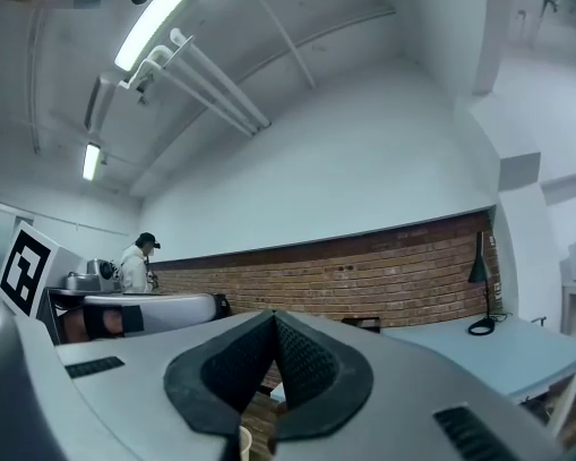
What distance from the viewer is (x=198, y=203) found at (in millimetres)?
2088

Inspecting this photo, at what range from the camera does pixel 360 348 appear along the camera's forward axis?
61mm

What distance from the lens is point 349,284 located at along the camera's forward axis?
1.20 meters

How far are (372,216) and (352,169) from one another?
0.39 m

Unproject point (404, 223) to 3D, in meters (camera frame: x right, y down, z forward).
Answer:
(0.741, -0.040, 0.978)

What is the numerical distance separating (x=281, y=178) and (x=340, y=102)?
925 mm

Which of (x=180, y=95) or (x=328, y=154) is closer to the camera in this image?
(x=328, y=154)

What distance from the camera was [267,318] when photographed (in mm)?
101

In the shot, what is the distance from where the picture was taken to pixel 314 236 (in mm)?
1258

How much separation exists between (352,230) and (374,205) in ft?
0.73

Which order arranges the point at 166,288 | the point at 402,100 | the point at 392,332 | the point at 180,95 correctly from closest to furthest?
1. the point at 392,332
2. the point at 402,100
3. the point at 180,95
4. the point at 166,288

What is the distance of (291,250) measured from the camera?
4.835 ft

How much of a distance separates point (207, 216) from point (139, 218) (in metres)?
3.09

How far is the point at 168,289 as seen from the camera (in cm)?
237.4

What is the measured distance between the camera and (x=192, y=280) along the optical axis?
2.06 metres

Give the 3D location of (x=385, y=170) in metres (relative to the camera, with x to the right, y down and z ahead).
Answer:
(0.690, -0.417, 1.085)

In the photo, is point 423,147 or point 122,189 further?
point 122,189

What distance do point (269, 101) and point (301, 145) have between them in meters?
0.87

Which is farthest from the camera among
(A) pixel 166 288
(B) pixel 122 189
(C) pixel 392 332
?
(B) pixel 122 189

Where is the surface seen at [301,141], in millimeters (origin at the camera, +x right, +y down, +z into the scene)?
(134, -828, 1470)

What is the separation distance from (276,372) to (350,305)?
3.018 feet

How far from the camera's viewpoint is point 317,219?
1.27m

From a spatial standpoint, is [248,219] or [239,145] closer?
[248,219]
